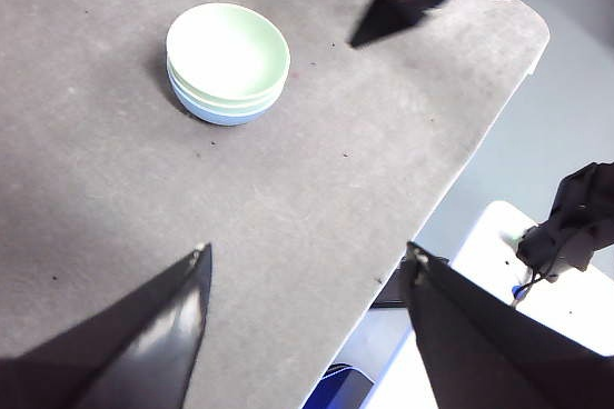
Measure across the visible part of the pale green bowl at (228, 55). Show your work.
Physical size ≈ 14.3 cm
Edges: (168, 53), (288, 53)
Apparent size = 288 - 168 = 120 px
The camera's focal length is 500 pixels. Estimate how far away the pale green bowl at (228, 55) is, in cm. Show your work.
Distance = focal length * physical size / apparent size = 500 * 14.3 / 120 = 59.6 cm
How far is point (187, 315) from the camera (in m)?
0.111
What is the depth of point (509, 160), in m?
1.809
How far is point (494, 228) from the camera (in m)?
0.641
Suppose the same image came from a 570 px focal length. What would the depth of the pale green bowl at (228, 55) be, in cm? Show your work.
Distance = focal length * physical size / apparent size = 570 * 14.3 / 120 = 67.9 cm
